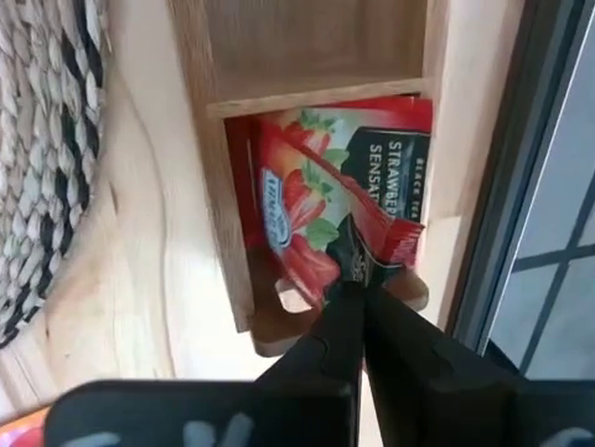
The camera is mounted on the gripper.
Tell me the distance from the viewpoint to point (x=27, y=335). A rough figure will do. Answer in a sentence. Point (x=27, y=335) sits 7 inches from the camera.
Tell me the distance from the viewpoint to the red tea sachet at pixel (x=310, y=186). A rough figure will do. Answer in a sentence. The red tea sachet at pixel (x=310, y=186) sits 4 inches from the camera.
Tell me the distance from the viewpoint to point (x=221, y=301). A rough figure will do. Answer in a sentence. Point (x=221, y=301) sits 8 inches from the camera.
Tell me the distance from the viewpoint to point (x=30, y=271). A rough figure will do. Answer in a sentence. Point (x=30, y=271) sits 6 inches from the camera.
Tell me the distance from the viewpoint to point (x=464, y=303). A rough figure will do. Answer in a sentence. Point (x=464, y=303) sits 10 inches from the camera.
